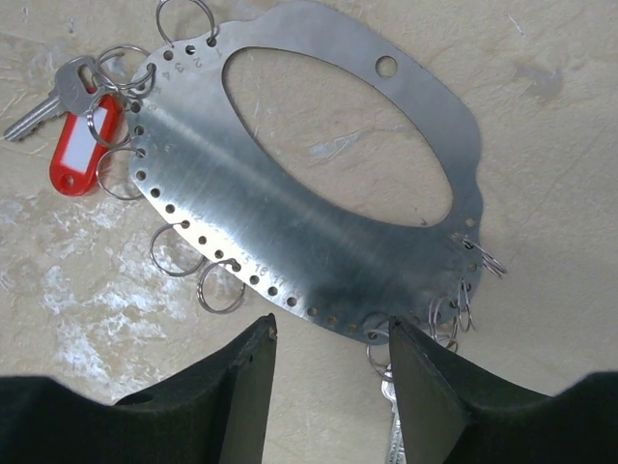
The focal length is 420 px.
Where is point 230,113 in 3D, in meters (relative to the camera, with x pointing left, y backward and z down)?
(0.033, -0.182, -0.050)

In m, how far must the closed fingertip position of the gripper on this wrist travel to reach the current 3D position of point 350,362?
0.05

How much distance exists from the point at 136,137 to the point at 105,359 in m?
0.10

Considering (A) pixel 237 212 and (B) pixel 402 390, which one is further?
(A) pixel 237 212

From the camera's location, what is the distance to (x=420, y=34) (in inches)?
6.84

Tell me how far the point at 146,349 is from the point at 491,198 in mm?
168

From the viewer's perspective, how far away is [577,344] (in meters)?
0.18

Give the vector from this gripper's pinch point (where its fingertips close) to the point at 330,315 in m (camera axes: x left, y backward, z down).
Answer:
(-0.001, -0.037, 0.009)

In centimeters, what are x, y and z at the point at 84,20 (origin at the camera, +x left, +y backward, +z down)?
(9.6, -18.8, -9.1)

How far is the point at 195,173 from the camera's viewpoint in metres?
0.18

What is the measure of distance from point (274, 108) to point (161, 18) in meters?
0.06

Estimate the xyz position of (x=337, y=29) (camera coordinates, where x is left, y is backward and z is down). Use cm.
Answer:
(-1.2, -17.6, -8.5)

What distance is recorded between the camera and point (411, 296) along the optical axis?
0.18 metres

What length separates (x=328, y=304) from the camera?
0.605 ft

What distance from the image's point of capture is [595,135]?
169mm

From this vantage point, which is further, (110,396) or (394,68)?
(110,396)

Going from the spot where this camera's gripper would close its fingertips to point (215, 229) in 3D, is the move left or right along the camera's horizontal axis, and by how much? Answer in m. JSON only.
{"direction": "left", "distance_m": 0.049}

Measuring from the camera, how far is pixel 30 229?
197 mm

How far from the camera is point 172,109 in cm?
18.5

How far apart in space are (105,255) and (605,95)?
0.23m

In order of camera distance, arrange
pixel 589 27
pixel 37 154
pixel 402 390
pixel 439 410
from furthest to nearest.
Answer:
1. pixel 37 154
2. pixel 589 27
3. pixel 402 390
4. pixel 439 410

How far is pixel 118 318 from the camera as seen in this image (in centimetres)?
19.6

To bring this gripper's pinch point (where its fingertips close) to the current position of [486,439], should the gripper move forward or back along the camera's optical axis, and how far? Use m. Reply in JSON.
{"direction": "back", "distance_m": 0.098}

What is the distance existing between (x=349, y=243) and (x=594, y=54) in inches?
5.11

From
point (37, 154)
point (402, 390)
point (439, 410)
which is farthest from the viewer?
point (37, 154)

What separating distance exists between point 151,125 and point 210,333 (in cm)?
9.5
